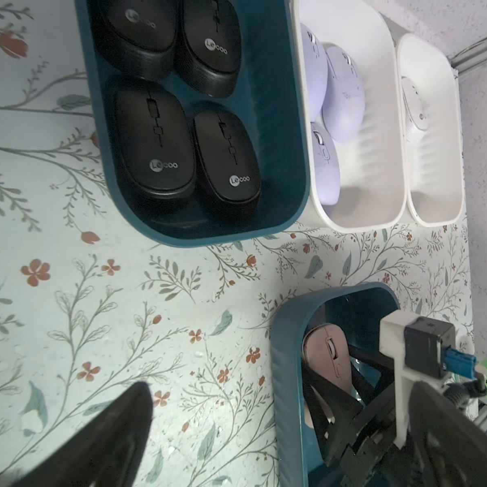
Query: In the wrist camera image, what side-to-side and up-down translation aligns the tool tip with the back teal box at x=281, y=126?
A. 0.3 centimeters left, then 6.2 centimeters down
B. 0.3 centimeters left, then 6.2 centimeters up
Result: B. 0.3 centimeters left, then 6.2 centimeters up
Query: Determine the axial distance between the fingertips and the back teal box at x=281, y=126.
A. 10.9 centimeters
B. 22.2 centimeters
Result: B. 22.2 centimeters
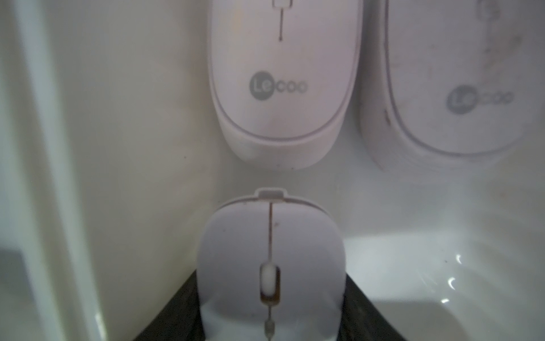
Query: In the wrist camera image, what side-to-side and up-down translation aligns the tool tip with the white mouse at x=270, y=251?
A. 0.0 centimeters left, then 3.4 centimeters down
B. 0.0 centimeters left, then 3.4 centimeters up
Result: B. 0.0 centimeters left, then 3.4 centimeters up
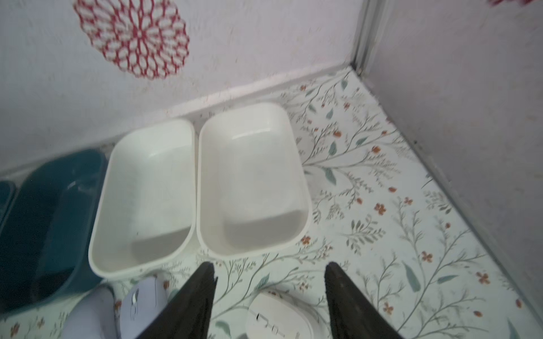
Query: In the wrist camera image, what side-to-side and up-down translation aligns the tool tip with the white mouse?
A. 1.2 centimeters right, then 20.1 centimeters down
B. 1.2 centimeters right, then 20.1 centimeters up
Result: A. 1.2 centimeters right, then 20.1 centimeters down
